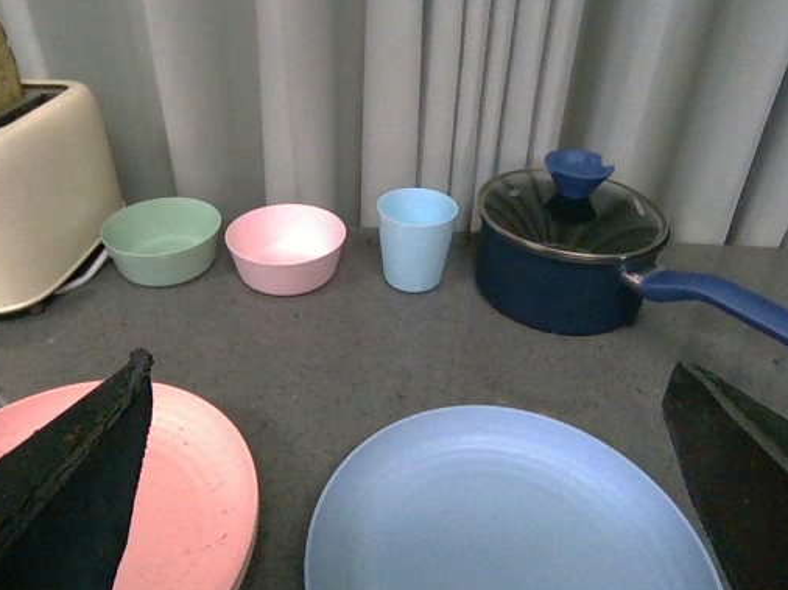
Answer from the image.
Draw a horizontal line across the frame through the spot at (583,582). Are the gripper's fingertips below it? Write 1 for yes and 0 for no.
0.
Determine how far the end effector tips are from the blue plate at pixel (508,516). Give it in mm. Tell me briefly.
Roughly 331 mm.
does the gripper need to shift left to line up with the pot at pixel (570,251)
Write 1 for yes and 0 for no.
0
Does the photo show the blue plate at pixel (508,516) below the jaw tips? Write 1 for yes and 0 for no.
1.
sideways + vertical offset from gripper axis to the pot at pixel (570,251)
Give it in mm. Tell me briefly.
Go 169 mm to the right and 191 mm down.
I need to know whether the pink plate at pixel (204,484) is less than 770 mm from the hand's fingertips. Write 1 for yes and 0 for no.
1
